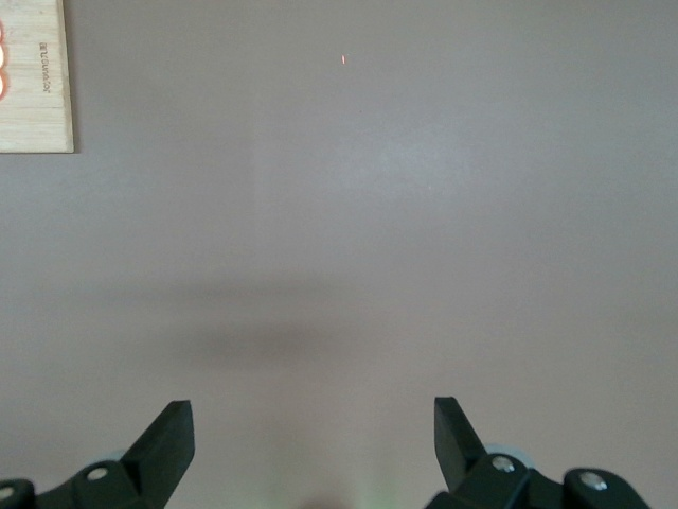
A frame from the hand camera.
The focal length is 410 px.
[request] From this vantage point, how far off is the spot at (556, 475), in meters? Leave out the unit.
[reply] 0.683
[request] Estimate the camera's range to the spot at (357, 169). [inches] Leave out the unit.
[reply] 24.6
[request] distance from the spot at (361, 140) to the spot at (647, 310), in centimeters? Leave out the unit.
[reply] 52.8
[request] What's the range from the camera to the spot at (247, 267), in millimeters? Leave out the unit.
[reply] 645
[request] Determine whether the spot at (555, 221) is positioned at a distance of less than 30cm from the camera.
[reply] Nope
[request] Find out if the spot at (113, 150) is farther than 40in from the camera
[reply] Nope
